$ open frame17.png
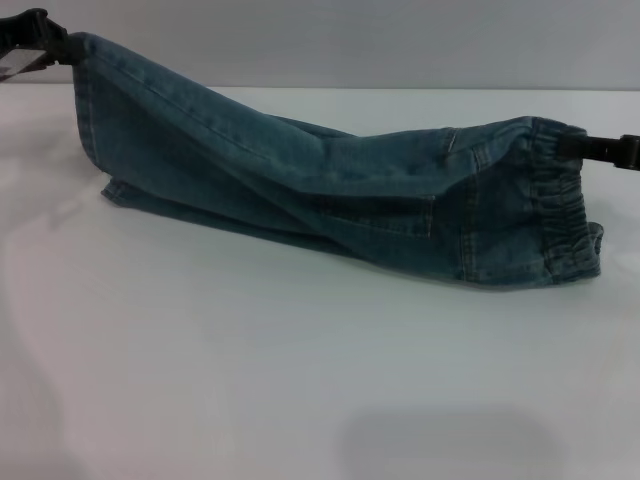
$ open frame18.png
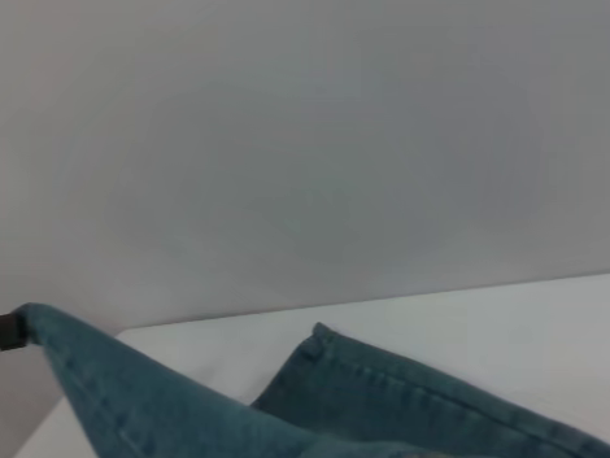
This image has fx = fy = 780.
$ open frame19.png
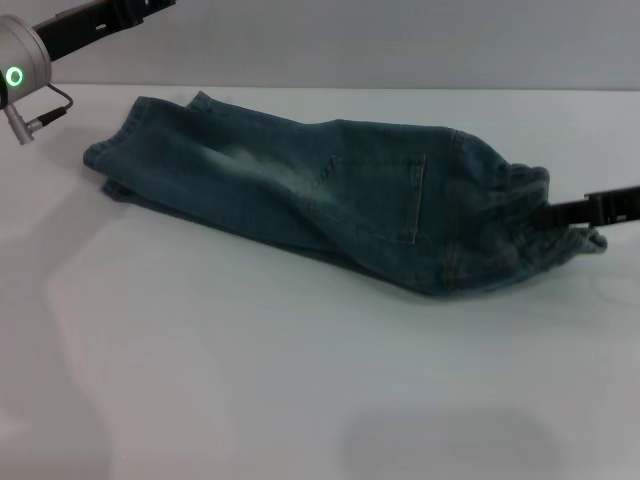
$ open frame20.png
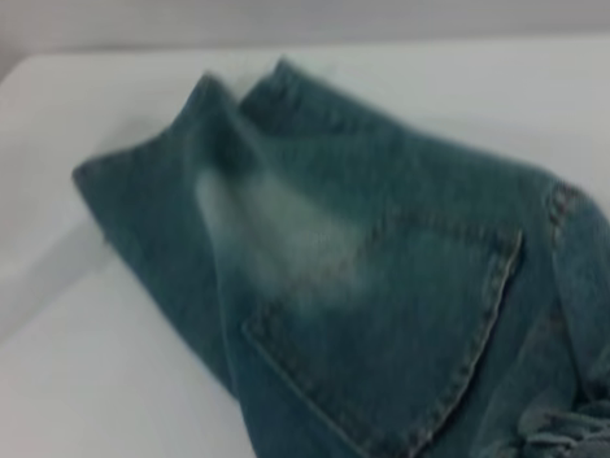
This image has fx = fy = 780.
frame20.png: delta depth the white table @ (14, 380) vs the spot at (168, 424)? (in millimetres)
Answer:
About 92 millimeters.
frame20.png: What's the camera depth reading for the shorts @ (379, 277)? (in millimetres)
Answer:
About 414 millimeters.
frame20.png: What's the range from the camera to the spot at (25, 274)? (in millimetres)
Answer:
About 591 millimeters.
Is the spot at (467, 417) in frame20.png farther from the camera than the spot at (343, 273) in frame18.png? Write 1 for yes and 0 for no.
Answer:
0
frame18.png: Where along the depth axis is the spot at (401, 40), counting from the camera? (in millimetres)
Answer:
About 409 millimeters.
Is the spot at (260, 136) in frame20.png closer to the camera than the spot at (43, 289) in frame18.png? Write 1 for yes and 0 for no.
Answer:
1
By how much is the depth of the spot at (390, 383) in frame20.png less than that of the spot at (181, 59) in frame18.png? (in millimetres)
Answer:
133 millimeters.
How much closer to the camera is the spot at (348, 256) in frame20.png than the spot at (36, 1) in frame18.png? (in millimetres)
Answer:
98 millimeters.
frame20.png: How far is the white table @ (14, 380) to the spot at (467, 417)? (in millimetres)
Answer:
About 308 millimeters.
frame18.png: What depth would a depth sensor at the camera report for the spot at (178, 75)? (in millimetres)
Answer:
About 519 millimeters.
